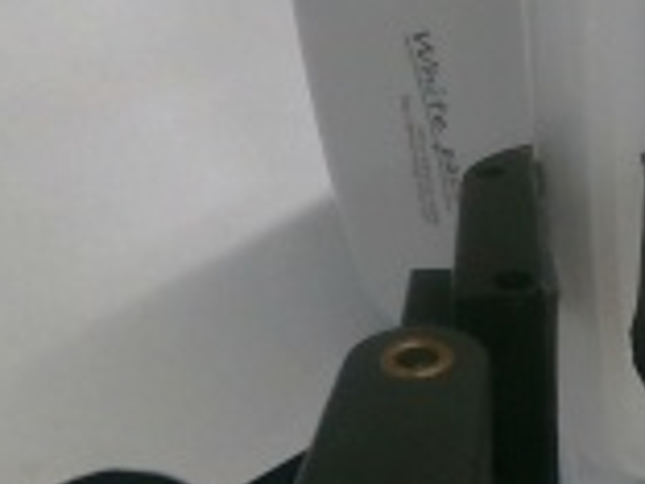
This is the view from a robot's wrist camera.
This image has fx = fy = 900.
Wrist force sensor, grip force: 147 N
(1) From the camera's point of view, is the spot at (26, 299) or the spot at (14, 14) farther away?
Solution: The spot at (14, 14).
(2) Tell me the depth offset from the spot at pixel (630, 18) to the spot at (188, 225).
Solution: 9 centimeters.
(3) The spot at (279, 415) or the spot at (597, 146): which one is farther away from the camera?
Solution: The spot at (279, 415).
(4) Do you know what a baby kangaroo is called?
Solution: A joey
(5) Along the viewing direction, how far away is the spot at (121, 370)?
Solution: 17 centimeters.
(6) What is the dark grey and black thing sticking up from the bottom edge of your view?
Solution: It looks like part of my own gripper.
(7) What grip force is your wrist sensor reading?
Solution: My wrist sensor is reading a grip force of 147 N.
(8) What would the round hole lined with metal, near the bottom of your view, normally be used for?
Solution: It would normally take a screw or bolt to fasten something on.
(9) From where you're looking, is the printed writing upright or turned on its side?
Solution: Turned on its side
